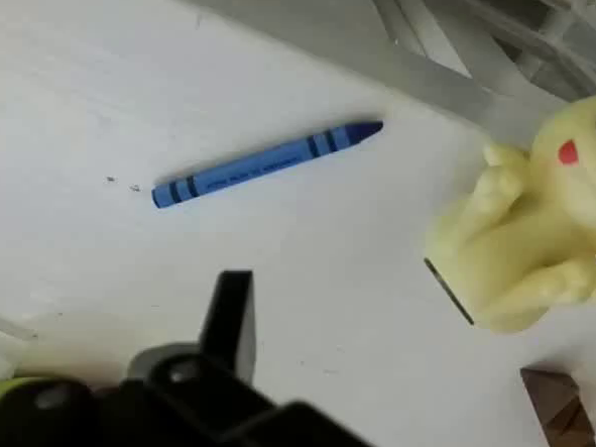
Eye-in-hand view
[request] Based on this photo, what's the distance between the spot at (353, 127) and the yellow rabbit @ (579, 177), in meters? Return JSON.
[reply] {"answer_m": 0.08}
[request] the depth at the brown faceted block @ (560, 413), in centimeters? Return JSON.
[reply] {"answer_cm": 33}
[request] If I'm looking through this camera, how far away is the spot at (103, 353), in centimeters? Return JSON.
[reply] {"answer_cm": 32}
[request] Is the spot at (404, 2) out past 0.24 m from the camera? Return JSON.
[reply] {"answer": true}
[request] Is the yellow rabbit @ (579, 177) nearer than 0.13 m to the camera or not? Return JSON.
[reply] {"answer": false}
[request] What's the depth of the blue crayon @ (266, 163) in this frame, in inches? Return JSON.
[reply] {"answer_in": 10}
